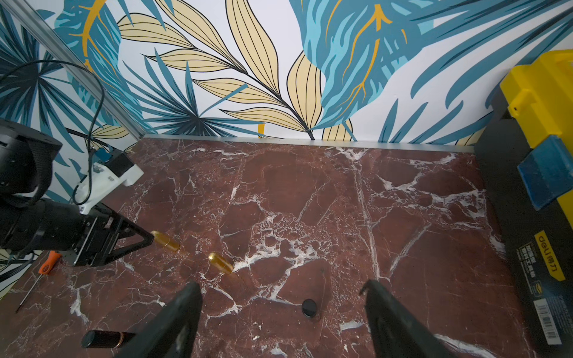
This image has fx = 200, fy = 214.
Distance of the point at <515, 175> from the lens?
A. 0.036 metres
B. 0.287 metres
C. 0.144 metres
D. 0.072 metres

B

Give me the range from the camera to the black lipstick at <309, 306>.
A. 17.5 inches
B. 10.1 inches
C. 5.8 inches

B

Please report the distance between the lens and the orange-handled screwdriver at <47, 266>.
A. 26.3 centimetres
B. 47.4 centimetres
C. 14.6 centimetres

B

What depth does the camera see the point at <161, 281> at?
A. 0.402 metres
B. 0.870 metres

A

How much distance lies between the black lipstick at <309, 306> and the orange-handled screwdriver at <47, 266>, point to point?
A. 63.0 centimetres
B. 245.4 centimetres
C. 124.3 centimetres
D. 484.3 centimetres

A

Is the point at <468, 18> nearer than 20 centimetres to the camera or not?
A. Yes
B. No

B

